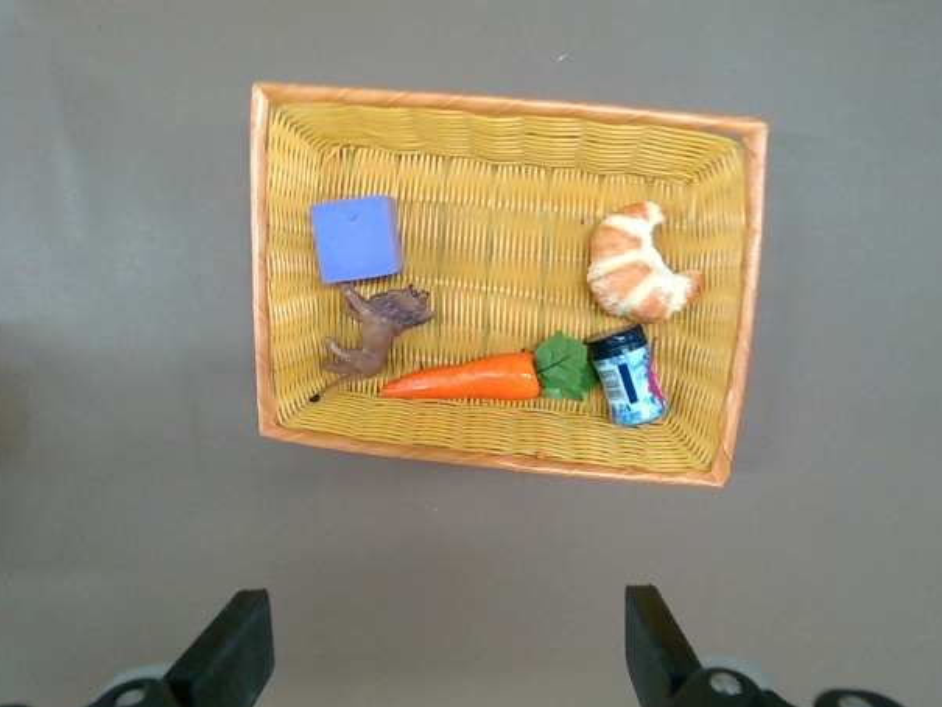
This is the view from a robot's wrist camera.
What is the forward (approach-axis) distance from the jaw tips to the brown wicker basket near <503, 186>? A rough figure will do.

About 15 inches

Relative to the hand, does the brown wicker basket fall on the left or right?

Right

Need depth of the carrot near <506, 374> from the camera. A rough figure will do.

About 20 inches

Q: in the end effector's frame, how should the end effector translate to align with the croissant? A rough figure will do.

Right 5 inches / up 4 inches

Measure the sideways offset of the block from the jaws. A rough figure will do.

Left 4 inches

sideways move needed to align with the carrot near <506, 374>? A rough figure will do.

Right 1 inch

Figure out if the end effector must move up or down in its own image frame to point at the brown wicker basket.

Up

